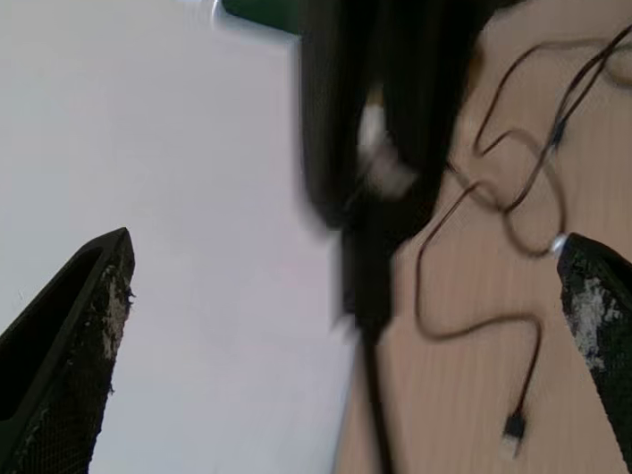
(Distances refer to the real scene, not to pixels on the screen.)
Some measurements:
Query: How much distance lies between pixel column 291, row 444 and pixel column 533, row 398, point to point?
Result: 21.0 centimeters
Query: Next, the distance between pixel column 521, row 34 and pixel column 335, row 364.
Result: 37.1 centimeters
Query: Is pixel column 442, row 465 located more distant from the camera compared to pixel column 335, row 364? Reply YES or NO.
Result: NO
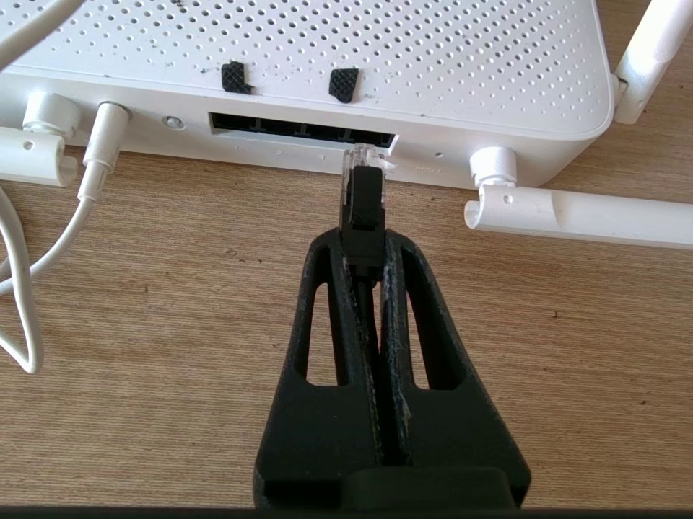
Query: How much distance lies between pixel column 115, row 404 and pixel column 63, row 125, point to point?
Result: 7.9 centimeters
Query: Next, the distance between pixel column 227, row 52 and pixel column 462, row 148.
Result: 7.3 centimeters
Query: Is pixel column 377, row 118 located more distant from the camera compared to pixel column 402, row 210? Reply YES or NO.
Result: NO
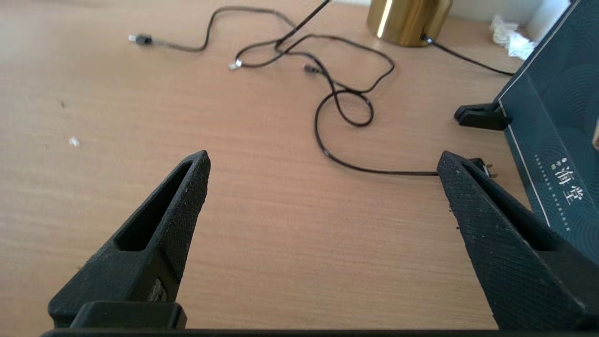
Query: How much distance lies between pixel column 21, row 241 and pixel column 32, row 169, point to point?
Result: 7.9 centimeters
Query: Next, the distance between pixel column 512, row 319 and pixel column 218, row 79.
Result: 38.5 centimeters
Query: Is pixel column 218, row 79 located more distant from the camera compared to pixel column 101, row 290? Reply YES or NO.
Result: YES
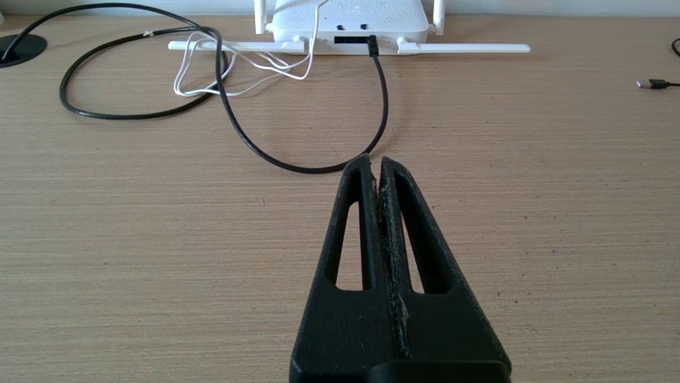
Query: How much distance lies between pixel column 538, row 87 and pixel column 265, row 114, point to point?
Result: 32.3 centimeters
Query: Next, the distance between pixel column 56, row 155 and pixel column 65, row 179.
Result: 3.9 centimeters
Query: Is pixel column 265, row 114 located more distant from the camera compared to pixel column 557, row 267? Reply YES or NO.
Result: YES
